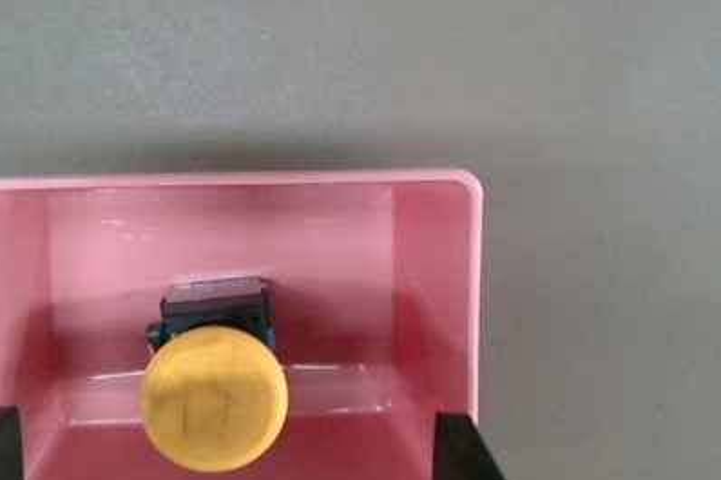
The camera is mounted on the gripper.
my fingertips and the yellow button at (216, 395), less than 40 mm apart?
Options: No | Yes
Yes

